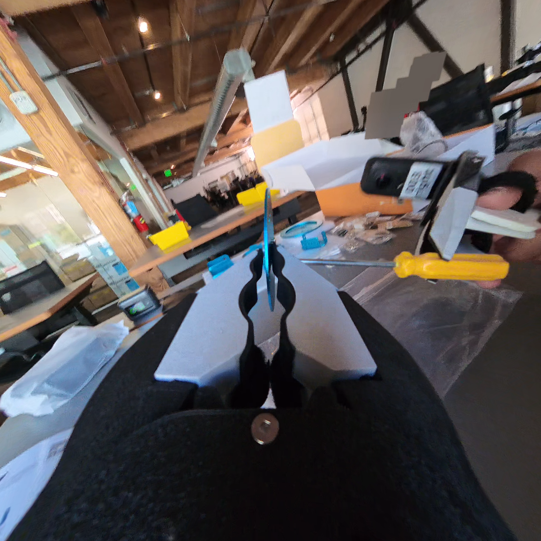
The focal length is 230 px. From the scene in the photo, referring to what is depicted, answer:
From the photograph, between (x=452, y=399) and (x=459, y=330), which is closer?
(x=452, y=399)

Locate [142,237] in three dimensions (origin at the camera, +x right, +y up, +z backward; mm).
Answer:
(-1388, 355, -2454)

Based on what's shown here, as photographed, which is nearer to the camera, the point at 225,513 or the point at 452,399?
the point at 225,513

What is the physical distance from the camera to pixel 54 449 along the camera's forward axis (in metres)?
0.263

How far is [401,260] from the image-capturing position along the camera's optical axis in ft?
0.500

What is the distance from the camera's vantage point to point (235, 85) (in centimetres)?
417.0

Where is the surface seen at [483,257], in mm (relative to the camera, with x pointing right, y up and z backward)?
(141, 9, -150)

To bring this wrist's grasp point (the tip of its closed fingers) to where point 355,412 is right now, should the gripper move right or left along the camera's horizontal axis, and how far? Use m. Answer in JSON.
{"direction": "right", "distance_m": 0.020}

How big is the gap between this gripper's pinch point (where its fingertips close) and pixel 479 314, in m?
0.221

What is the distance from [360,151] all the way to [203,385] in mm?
1002

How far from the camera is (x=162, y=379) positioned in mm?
63

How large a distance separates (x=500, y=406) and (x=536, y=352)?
59mm

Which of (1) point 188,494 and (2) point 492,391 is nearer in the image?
(1) point 188,494

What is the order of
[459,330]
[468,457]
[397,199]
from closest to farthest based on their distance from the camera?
[468,457]
[459,330]
[397,199]

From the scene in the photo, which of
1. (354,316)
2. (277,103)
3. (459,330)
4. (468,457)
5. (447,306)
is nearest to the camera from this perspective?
(354,316)

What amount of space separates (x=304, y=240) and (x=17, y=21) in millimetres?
4617

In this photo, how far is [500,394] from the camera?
6.33 inches

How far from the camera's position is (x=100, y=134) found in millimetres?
3802

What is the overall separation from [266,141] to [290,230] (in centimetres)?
90.2

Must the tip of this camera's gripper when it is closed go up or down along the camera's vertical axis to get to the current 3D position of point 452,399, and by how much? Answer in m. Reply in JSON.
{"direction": "down", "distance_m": 0.111}

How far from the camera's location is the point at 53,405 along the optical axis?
343mm

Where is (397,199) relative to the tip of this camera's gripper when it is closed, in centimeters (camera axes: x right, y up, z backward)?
(27.0, 13.7, -32.9)

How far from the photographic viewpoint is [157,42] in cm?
383.5

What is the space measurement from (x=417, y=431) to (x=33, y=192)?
15.482 ft

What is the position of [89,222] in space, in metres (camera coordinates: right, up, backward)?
(-2.741, 0.724, -3.441)

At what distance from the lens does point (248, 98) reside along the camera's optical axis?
114.9 cm

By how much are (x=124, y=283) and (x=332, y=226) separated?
13.707ft
